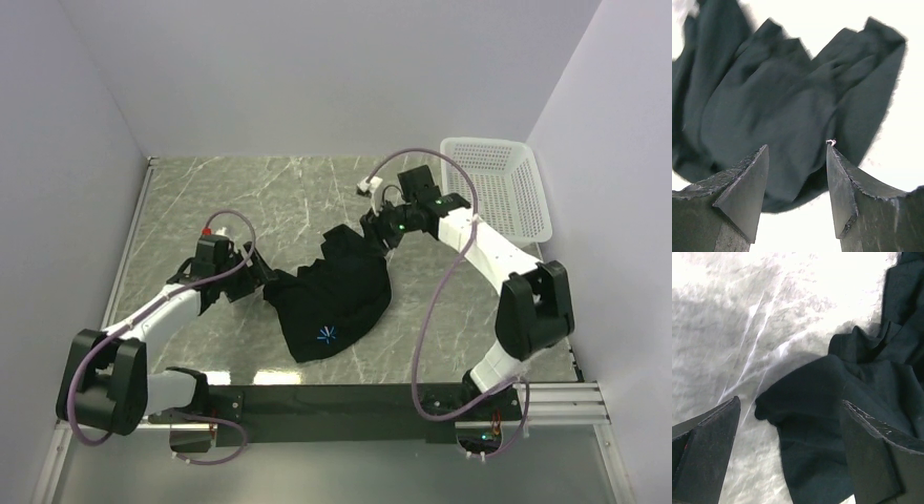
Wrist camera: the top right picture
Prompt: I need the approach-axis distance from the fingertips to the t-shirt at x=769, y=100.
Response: 3.2 in in the pointing direction.

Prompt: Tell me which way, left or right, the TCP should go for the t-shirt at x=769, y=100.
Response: For the t-shirt at x=769, y=100, it's left.

